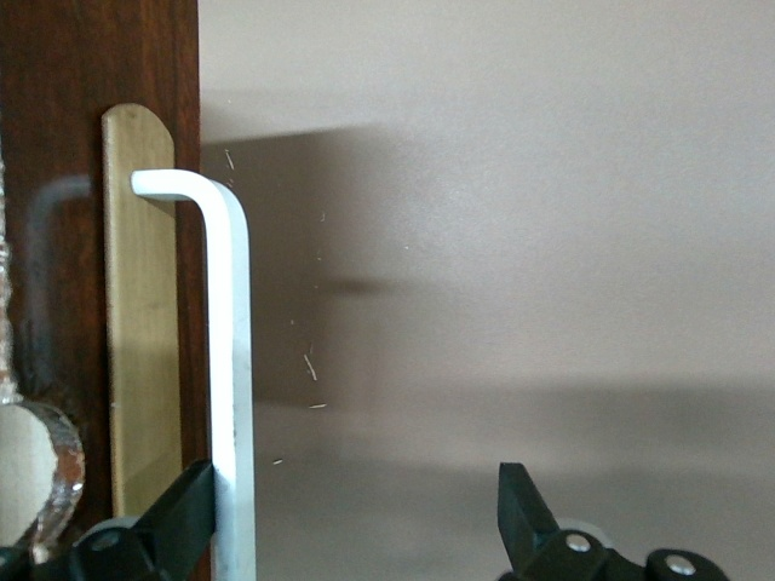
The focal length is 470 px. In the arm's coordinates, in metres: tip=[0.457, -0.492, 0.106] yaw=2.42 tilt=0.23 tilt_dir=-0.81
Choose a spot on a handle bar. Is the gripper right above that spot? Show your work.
Handle bar: pixel (231, 364)
Going straight down, the gripper lands at: (419, 388)
Error right in the image ~ -0.025 m
Error up in the image ~ 0.046 m
Image right, in the arm's axes = (cos(yaw), sin(yaw)) = (cos(2.42), sin(2.42)) = (-0.751, 0.661)
Image up, in the arm's axes = (-sin(yaw), cos(yaw)) = (-0.661, -0.751)
Move = error right * image right + error up * image up = -0.025 * (-0.751, 0.661) + 0.046 * (-0.661, -0.751) = (-0.012, -0.051) m
Target = tip + move = (0.457, -0.492) + (-0.012, -0.051) = (0.445, -0.543) m
Length of the move = sqrt((-0.012)**2 + (-0.051)**2) = 0.052 m
Lined up (within 0.02 m)? 0.052 >= 0.02, so no
